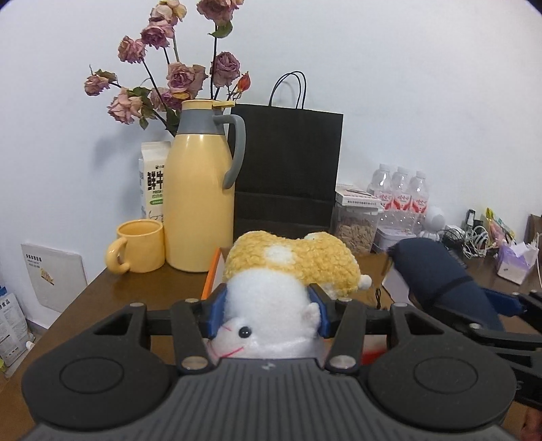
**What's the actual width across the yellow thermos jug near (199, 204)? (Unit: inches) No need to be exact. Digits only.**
5

